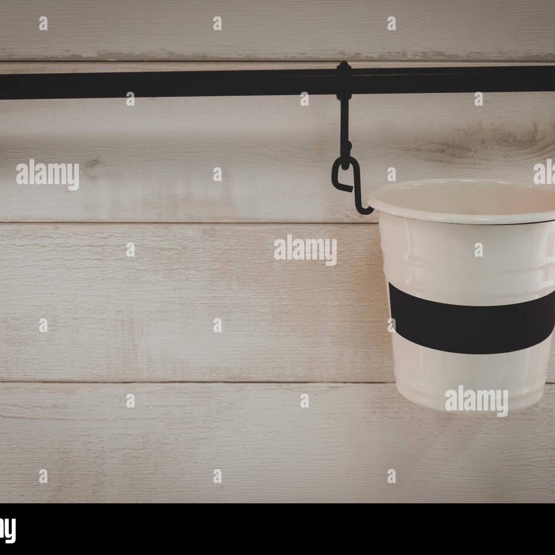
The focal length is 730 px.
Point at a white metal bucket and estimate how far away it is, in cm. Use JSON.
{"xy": [472, 283], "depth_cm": 40.4}
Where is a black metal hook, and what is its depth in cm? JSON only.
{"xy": [345, 141], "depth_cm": 44.4}
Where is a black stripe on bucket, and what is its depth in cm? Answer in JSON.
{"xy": [474, 324], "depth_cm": 41.0}
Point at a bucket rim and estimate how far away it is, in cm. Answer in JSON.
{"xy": [476, 218], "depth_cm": 38.4}
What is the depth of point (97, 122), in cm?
51.7
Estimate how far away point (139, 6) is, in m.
0.504
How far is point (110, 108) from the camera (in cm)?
51.5
